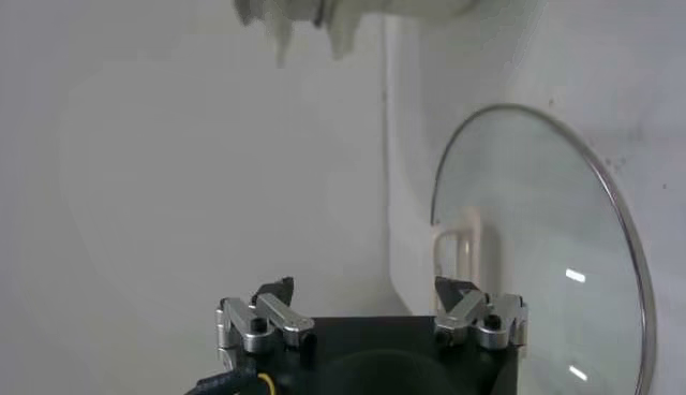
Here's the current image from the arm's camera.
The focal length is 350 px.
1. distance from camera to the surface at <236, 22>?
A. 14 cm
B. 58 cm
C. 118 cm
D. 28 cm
B. 58 cm
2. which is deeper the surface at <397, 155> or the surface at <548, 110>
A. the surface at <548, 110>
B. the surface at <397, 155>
B. the surface at <397, 155>
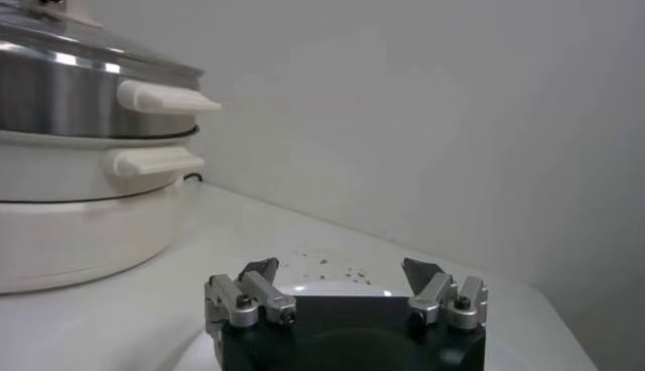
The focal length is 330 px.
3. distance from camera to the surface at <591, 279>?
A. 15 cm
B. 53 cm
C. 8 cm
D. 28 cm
B. 53 cm
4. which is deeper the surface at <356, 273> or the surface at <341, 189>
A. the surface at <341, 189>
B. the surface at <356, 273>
A. the surface at <341, 189>
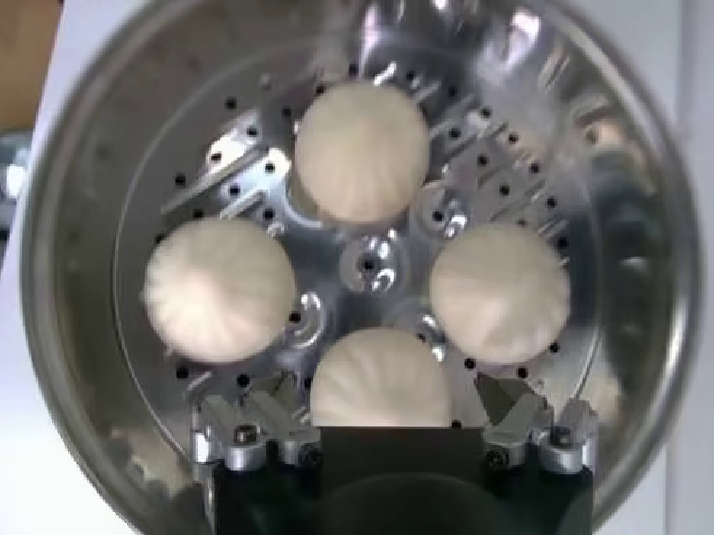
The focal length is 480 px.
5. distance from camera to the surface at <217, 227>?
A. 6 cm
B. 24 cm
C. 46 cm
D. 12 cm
B. 24 cm
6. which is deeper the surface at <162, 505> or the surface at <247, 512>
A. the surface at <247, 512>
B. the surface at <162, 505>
B. the surface at <162, 505>
